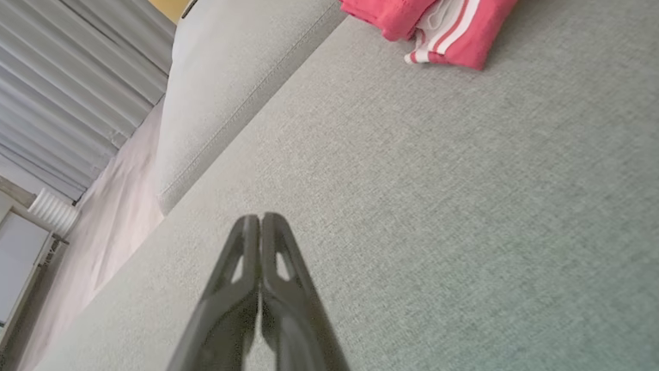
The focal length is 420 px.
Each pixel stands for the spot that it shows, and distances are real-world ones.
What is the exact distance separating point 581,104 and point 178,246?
307 millimetres

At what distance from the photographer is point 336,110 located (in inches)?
12.10

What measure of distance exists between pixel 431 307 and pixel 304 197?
11.4 cm

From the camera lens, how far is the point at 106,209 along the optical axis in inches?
104.77

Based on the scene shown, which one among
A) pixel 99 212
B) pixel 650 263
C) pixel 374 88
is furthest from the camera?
pixel 99 212

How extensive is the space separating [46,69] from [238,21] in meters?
3.356

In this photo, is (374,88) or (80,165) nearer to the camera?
(374,88)

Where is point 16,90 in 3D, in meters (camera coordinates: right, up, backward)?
(-2.725, 0.844, -3.302)

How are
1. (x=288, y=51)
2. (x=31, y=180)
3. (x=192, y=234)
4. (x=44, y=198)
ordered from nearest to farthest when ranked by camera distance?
(x=192, y=234)
(x=288, y=51)
(x=44, y=198)
(x=31, y=180)

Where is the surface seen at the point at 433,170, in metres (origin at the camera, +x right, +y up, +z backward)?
(0.048, 0.007, -0.213)

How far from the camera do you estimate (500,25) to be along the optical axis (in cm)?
22.7

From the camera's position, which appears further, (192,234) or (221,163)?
(221,163)

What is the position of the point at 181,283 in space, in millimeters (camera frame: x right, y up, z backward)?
(-114, -77, -313)

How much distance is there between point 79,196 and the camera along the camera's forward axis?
3.881m

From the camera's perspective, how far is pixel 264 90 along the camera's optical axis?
0.648 metres

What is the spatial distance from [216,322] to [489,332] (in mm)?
119

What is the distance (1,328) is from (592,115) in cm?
279.0

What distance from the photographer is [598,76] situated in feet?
0.617

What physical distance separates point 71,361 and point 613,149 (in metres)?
0.470

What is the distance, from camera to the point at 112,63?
3.455 m

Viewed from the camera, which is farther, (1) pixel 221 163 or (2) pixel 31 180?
(2) pixel 31 180

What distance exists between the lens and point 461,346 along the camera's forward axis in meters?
0.161

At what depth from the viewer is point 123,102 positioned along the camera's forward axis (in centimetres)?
362.6
